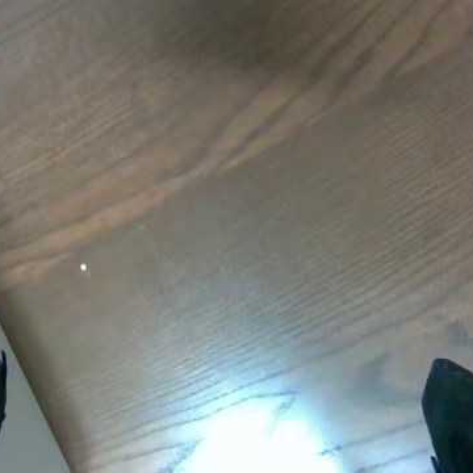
Input: What's the lateral misalignment of the container at x=22, y=386 relative to the jaws? Give it in millimeters.
Output: left by 158
